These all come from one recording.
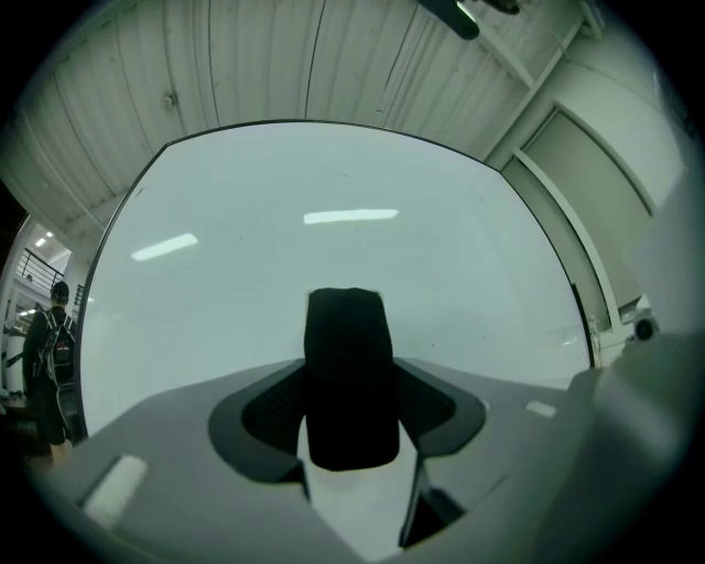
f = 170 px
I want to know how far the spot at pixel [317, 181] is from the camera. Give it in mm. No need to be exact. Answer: The camera is 182 mm from the spot at pixel [317, 181].
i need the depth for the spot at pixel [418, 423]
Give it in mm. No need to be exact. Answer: It's 66 mm away.
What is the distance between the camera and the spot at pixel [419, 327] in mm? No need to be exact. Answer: I'd estimate 138 mm.
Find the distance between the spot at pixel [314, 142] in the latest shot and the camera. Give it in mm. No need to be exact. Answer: Around 222 mm.
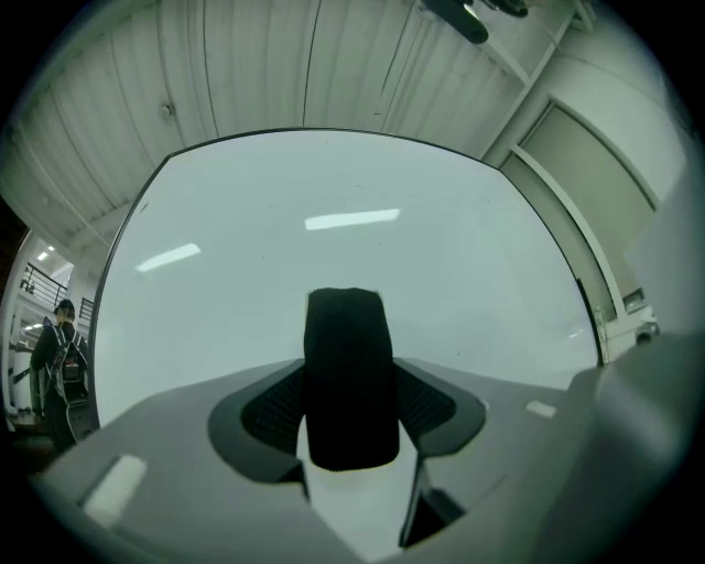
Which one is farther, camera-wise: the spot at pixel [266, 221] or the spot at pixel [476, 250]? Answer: I think the spot at pixel [476, 250].
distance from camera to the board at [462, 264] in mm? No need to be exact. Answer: The camera is 180 mm from the board at [462, 264].
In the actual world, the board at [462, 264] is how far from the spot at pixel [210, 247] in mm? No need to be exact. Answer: Around 271 mm, point to point.
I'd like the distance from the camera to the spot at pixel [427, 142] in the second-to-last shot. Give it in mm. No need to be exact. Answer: The depth is 340 mm.
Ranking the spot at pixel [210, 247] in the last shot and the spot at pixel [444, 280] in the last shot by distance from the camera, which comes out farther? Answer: The spot at pixel [444, 280] in the last shot is more distant.
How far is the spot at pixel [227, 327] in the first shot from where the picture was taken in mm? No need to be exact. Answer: It's about 107 mm away.
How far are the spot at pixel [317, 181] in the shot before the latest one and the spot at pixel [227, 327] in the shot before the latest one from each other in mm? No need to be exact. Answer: It comes to 182 mm.
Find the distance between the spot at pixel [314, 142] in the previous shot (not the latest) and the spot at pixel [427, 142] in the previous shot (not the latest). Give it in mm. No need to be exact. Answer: approx 318 mm
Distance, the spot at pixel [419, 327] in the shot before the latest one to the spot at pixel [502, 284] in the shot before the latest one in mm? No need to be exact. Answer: Roughly 174 mm.
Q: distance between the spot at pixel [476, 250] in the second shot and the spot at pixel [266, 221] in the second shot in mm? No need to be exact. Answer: They're about 265 mm apart.
